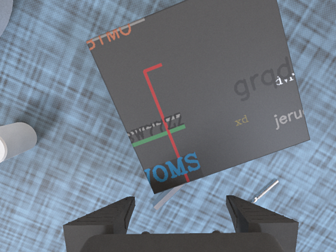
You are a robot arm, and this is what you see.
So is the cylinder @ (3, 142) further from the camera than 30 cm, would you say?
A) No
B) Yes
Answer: A
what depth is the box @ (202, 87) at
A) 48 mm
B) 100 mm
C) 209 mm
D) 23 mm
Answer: B
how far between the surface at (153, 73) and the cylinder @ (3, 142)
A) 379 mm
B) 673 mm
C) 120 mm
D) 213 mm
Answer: C
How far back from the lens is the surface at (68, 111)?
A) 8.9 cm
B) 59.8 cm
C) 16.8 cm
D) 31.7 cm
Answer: C
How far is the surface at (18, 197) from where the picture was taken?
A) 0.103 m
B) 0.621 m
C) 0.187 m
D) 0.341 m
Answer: C
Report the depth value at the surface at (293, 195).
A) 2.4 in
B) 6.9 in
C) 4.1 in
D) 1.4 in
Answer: B
